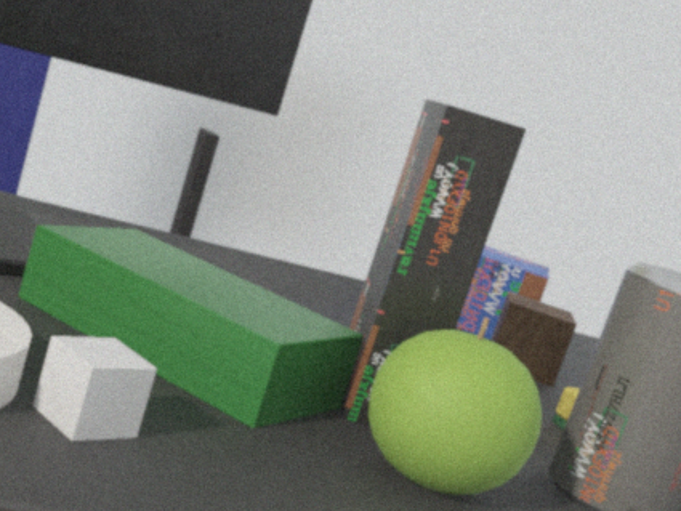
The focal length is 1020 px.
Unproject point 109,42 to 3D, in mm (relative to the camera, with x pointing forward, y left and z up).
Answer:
(666, 153, 141)

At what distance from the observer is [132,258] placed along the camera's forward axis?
538mm

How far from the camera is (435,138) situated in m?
0.510

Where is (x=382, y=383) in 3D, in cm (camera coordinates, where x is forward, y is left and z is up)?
(46.4, -1.9, -5.8)

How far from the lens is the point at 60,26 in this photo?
2.101ft

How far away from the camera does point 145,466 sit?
0.396 meters

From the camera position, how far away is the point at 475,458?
1.455 ft

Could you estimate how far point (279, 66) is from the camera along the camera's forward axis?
76.1 centimetres

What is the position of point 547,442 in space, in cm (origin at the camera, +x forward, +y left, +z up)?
(61.1, -12.1, -11.1)

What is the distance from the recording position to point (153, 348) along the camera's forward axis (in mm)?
504

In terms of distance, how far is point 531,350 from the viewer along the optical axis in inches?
29.69

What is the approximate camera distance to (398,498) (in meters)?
0.450
